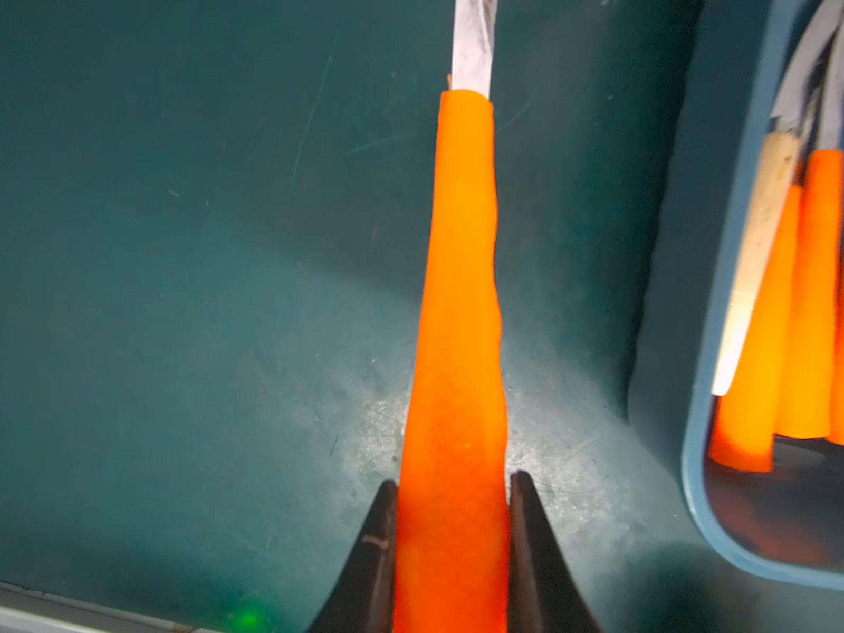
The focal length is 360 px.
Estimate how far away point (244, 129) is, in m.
0.19
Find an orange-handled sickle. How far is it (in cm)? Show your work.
Position in the image: (806, 383)
Edges: (802, 438), (818, 150)
Apparent size = √((818 - 802)² + (438 - 150)²) = 288 px
Actual size ≈ 14.5 cm
Distance from the camera = focal length × actual size / apparent size = 360 × 14.5 / 288 = 18.1 cm
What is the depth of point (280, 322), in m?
0.20
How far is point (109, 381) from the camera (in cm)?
20.0
